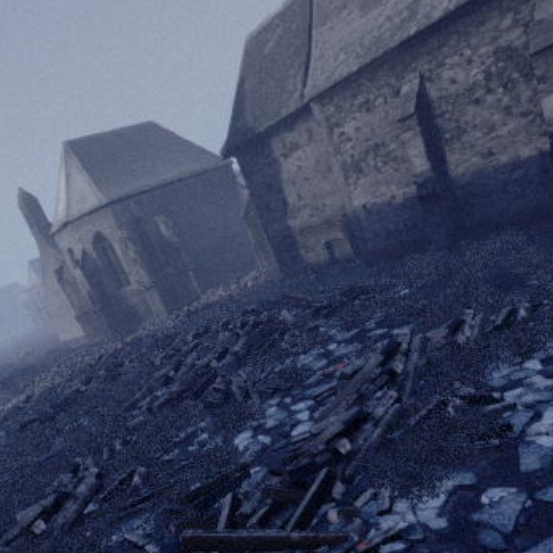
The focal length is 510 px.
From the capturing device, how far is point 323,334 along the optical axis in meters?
13.6

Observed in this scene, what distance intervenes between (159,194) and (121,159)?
3397 mm

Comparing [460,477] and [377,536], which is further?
[460,477]

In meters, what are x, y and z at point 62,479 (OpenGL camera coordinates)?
(-4.58, -4.35, -10.20)

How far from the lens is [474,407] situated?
676 centimetres

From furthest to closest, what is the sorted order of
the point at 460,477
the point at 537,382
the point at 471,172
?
the point at 471,172
the point at 537,382
the point at 460,477

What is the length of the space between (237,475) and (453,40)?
15092 millimetres

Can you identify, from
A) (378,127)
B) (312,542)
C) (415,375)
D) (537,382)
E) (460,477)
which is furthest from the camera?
(378,127)

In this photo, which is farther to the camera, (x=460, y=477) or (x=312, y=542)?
(x=460, y=477)

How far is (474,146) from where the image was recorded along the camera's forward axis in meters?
17.6

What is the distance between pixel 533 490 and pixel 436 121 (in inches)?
595

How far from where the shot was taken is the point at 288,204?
25.1 meters

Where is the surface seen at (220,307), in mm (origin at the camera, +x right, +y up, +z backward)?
(-2865, -1742, -25825)

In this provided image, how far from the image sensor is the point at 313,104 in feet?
70.3

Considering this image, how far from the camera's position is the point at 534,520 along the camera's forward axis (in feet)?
15.6

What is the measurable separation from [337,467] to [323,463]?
23 cm

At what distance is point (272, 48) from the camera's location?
2544 centimetres

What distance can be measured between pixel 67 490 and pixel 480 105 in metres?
15.9

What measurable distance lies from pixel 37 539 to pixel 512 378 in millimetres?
7954

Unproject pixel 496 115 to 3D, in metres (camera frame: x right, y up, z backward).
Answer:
(6.72, 4.72, -16.82)

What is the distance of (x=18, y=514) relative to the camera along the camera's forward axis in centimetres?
855

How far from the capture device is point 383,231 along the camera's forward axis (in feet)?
69.2

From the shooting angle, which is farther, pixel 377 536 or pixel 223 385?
pixel 223 385
